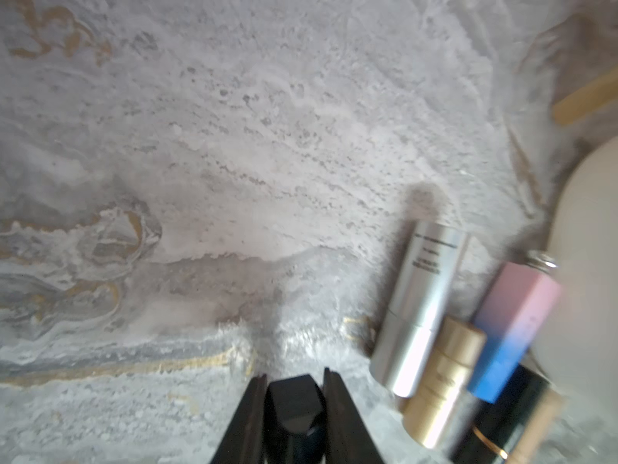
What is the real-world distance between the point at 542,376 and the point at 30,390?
25.4cm

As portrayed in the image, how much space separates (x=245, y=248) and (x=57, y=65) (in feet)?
0.26

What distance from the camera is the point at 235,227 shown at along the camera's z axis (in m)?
0.10

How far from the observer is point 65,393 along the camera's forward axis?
0.307 feet

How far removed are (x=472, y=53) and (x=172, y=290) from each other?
0.520 ft

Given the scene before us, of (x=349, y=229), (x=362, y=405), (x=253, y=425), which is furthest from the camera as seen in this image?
(x=362, y=405)

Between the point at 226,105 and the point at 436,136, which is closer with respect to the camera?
the point at 226,105

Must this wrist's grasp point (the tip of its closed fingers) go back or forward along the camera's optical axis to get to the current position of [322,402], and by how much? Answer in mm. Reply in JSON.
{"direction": "back", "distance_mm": 17}

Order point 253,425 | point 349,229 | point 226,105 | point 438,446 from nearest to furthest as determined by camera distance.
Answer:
1. point 253,425
2. point 226,105
3. point 349,229
4. point 438,446

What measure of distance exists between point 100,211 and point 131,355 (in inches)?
2.14

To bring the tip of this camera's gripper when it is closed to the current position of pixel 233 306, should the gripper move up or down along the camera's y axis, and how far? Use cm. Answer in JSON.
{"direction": "up", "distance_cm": 2.3}

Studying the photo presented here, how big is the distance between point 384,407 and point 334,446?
9.9cm

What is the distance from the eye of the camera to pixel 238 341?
0.368 feet

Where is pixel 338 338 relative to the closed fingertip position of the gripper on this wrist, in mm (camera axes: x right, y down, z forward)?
(19, -3, 34)

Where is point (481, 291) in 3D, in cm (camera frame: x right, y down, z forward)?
(9.7, 3.2, 15.2)

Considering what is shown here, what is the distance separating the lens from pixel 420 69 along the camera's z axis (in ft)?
0.37

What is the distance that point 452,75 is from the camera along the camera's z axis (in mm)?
119

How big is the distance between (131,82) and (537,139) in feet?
0.61

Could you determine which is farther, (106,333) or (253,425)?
(106,333)

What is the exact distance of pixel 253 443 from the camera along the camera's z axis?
6.2 cm

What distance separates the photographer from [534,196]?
0.15m

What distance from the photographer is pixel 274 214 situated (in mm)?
106

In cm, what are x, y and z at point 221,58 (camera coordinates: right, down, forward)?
(-3.1, -5.6, 9.0)

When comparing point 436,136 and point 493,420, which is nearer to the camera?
point 436,136

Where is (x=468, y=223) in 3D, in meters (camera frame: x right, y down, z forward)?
(0.082, -0.004, 0.139)

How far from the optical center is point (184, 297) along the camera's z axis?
101mm

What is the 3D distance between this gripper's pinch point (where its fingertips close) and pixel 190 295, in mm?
52
